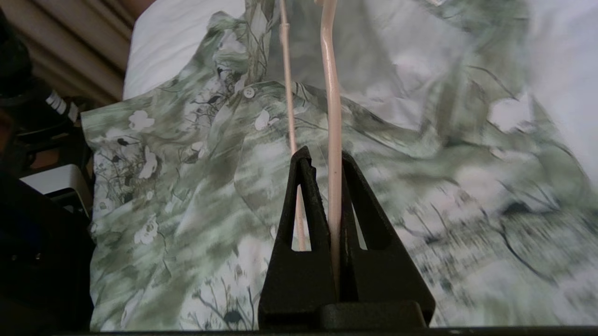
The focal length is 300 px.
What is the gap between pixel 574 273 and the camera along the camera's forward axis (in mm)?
177

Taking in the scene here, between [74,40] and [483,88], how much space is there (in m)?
1.36

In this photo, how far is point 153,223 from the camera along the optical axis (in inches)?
15.38

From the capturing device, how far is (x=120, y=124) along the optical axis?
514mm

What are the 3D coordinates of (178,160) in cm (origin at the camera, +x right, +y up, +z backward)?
(-17.3, 1.2, -42.8)

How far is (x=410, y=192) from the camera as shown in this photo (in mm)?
262

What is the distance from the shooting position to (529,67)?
0.828 ft

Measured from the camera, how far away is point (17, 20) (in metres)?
0.97

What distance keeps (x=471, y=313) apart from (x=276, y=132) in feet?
0.85

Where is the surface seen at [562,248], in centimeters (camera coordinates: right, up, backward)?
(16.2, -5.0, -18.4)

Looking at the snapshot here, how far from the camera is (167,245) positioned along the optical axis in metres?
0.36

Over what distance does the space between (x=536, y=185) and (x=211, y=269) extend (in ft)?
0.97

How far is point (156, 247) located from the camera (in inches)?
14.39

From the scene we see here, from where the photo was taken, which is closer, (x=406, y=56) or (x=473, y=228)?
(x=473, y=228)

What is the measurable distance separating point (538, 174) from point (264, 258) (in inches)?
9.38

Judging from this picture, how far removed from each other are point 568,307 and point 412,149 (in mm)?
154

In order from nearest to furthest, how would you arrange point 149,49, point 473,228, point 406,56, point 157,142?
1. point 473,228
2. point 406,56
3. point 157,142
4. point 149,49

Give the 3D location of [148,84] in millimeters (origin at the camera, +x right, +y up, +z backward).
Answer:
(-298, 166, -589)

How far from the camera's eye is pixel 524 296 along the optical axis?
0.19 m

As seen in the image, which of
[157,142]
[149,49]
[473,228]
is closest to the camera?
[473,228]

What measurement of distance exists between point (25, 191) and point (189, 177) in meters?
0.20

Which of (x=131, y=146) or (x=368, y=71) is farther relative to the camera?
(x=131, y=146)

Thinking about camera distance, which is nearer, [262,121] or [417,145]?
[417,145]
